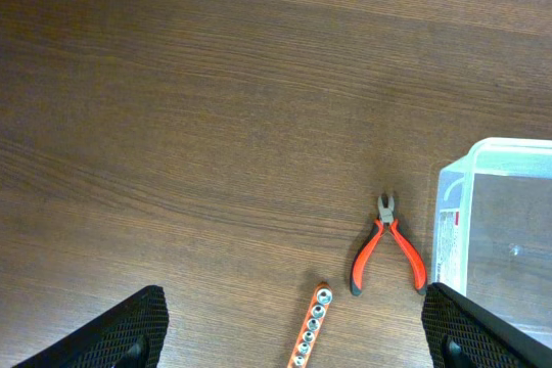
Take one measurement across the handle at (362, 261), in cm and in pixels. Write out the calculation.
Real size ≈ 8.2 cm
Opposite edges: (351, 293), (378, 220)
Size in pixels = sqrt((378 - 351)^2 + (293 - 220)^2) = 78 px
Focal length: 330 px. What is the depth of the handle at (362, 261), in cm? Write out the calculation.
Depth = focal length * real size / size in pixels = 330 * 8.2 / 78 = 34.7 cm
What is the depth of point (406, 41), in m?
0.38
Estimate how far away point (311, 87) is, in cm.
38.3
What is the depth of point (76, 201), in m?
0.38
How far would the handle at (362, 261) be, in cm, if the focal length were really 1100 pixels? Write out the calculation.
Depth = focal length * real size / size in pixels = 1100 * 8.2 / 78 = 115.6 cm
